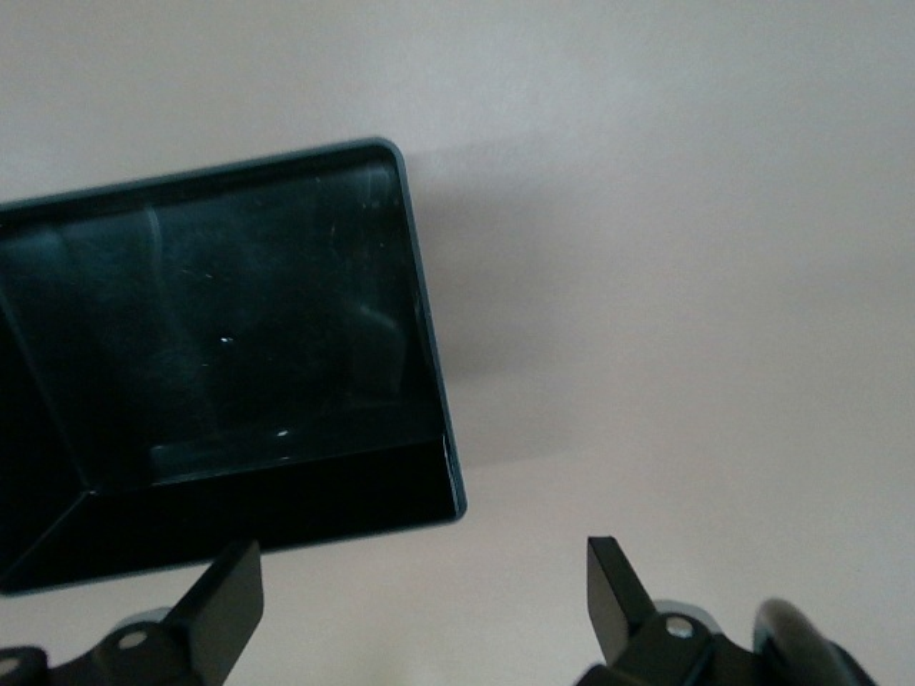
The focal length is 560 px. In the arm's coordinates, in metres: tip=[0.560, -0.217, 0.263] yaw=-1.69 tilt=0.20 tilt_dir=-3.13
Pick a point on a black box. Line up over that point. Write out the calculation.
Black box: pixel (215, 359)
Where the gripper would land: (434, 312)
Gap right in the picture ≈ -0.170 m
Gap up in the picture ≈ -0.033 m
Picture right, in the arm's axes = (cos(yaw), sin(yaw)) = (cos(-1.69), sin(-1.69)) = (-0.119, -0.993)
Picture up, in the arm's axes = (-sin(yaw), cos(yaw)) = (0.993, -0.119)
Move = gap right × picture right + gap up × picture up = -0.170 × (-0.119, -0.993) + (-0.033) × (0.993, -0.119) = (-0.013, 0.173) m
Target = tip + move = (0.560, -0.217) + (-0.013, 0.173) = (0.547, -0.044) m
Distance to move = √((-0.013)² + 0.173²) = 0.173 m
Already lined up (within 0.02 m)? 0.173 ≥ 0.02, so no
